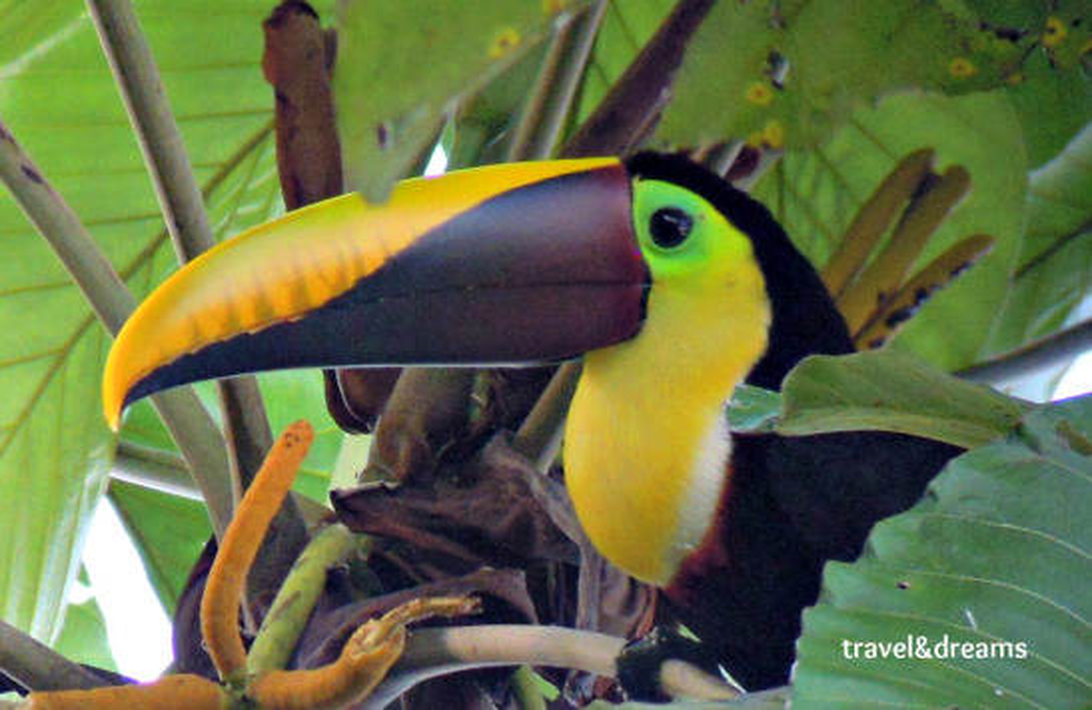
Please estimate how far the spot at (x=118, y=130) lies from the toucan near (x=631, y=332). I need it in cm.
Answer:
It comes to 28.0 cm.
how much farther is the spot at (x=176, y=52) compared to the toucan near (x=631, y=332)
I need it in cm.
Answer:
17.2 cm.
Estimate the distance from the camera to the spot at (x=542, y=134). I need it in cm.
Answer:
It's about 70.8 cm away.
In this image, which is closer: the spot at (x=348, y=234) or the spot at (x=118, y=130)?
Answer:
It's the spot at (x=348, y=234).
Measure how far the spot at (x=348, y=234) and the spot at (x=176, y=52) are from each other. I need it in cm.
Answer:
Estimated: 24.8 cm.
